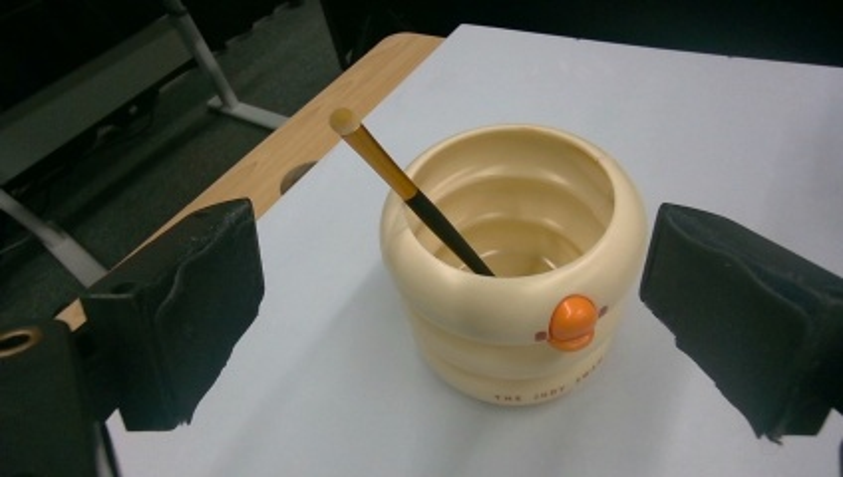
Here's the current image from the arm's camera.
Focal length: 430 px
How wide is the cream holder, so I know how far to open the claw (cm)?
9.2
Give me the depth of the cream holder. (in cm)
21.5
